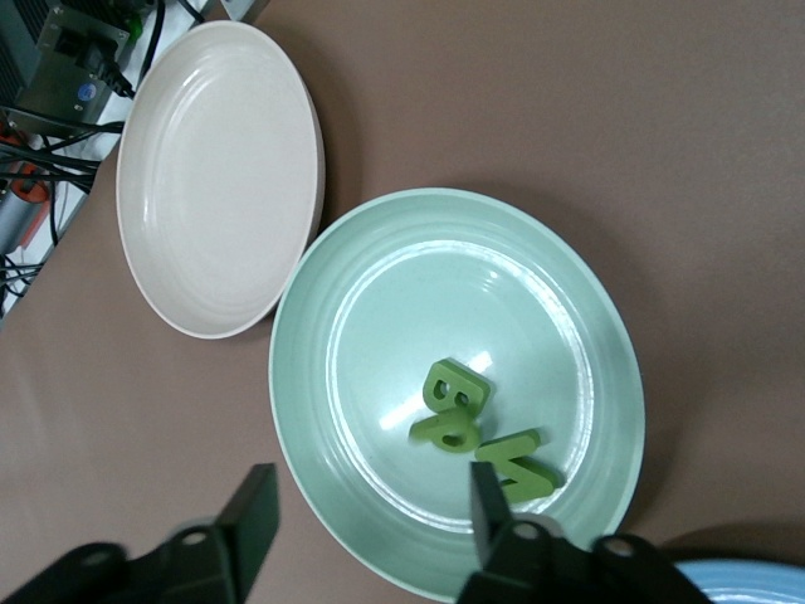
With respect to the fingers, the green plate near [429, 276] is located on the right.
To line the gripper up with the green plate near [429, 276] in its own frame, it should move 1.0 in to the right and 2.5 in up.
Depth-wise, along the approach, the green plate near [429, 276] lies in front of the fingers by 3.7 in.
